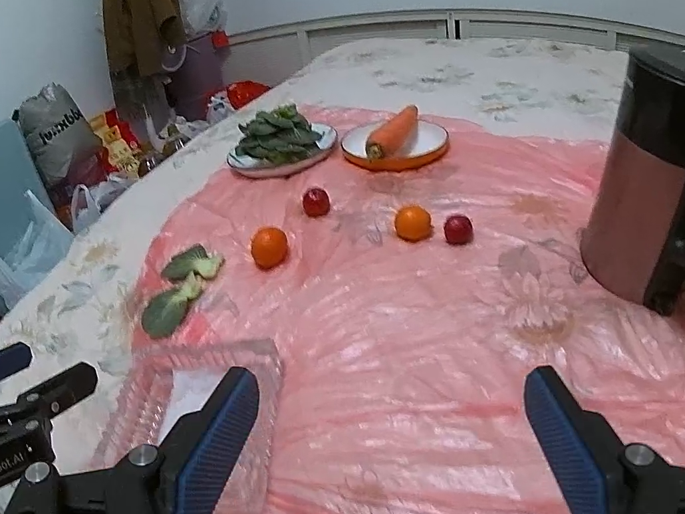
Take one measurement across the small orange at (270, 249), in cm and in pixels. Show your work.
Physical span ≈ 4.5 cm
Edge pixels: (270, 227), (270, 268)
Span in pixels = 268 - 227 = 41 px
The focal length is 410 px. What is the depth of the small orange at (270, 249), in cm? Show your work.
Depth = focal length * physical span / span in pixels = 410 * 4.5 / 41 = 45.0 cm
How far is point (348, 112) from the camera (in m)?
0.76
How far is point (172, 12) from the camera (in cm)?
136.4
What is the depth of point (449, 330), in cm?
33.9
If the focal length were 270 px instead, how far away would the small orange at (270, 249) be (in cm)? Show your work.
Depth = focal length * physical span / span in pixels = 270 * 4.5 / 41 = 29.6 cm
